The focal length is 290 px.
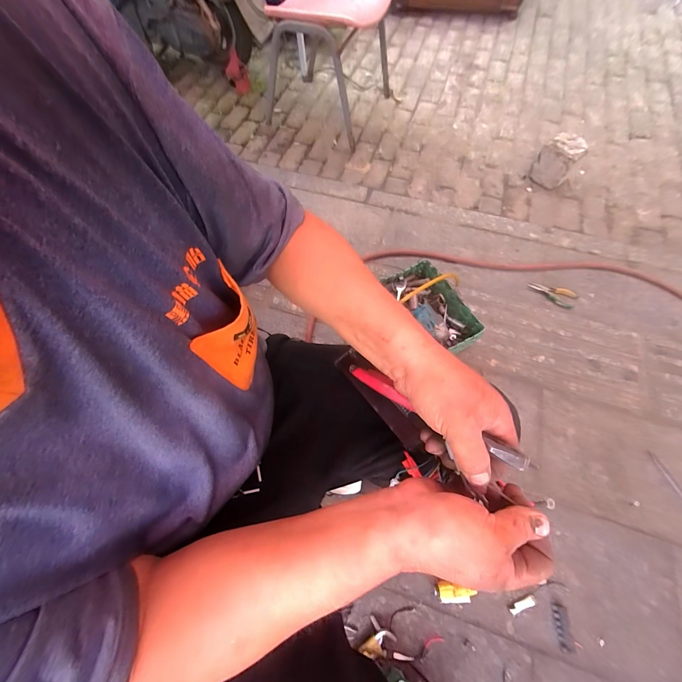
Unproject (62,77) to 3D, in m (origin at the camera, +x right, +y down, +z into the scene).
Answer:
(-0.135, -0.128, 0.140)

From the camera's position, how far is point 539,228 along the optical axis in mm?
1201

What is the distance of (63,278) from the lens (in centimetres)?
15.3

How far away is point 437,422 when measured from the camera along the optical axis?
243 mm

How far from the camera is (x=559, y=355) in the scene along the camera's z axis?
0.923 metres

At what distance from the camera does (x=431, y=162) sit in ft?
4.493

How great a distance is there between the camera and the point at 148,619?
0.227 metres

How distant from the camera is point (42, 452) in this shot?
0.173m

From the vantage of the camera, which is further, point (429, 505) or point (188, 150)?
point (429, 505)

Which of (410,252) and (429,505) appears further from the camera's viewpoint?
(410,252)

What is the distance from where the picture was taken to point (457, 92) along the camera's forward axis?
160.8 cm

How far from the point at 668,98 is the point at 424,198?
1.613 metres

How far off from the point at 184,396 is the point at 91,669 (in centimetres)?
18.1

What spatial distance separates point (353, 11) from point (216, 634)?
158.6 cm

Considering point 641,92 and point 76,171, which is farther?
point 641,92

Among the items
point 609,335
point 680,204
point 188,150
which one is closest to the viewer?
point 188,150

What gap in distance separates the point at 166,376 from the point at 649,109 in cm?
256.6

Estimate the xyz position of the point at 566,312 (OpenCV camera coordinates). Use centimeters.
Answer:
(77.6, -10.0, 99.4)

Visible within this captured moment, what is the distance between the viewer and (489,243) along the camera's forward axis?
114.1 cm

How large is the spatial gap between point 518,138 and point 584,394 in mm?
1294

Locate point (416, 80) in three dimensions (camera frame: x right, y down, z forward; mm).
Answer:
(428, -1466, 1630)

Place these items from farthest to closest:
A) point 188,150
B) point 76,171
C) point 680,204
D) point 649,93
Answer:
point 649,93, point 680,204, point 188,150, point 76,171

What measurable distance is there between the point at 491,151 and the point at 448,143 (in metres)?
0.206
